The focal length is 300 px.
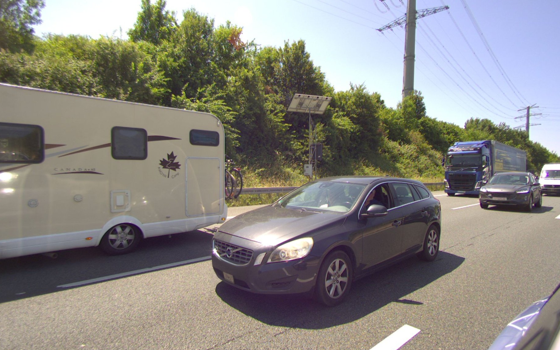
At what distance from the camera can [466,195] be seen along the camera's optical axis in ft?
71.5

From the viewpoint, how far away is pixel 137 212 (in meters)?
5.67

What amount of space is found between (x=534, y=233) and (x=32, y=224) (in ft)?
35.3

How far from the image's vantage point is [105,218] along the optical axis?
5.30 metres

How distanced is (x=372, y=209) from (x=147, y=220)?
412cm

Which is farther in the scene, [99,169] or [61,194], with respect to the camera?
[99,169]

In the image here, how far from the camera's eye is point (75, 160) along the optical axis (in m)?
4.98

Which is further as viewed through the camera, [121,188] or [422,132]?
[422,132]

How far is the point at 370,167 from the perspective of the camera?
30.5 meters

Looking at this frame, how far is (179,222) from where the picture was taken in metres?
6.19

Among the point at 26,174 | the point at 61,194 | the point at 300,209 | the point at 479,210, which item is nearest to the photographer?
the point at 300,209

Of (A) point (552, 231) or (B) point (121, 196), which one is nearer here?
(B) point (121, 196)

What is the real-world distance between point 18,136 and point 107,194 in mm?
2692

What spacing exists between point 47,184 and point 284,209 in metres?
3.78

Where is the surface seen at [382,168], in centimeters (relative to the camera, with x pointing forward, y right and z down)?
(3224, 1078, -69)

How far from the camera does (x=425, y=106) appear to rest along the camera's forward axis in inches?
2231

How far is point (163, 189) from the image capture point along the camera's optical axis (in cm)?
602

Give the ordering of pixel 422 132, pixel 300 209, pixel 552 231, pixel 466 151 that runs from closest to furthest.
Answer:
1. pixel 300 209
2. pixel 552 231
3. pixel 466 151
4. pixel 422 132

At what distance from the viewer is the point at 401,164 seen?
36.6 m

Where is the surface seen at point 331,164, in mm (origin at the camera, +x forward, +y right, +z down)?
(26685, 4464, -912)

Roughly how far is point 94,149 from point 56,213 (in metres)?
1.14

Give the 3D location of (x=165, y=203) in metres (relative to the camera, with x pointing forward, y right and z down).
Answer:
(6.03, -2.28, 0.56)

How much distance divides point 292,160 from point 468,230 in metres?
16.4
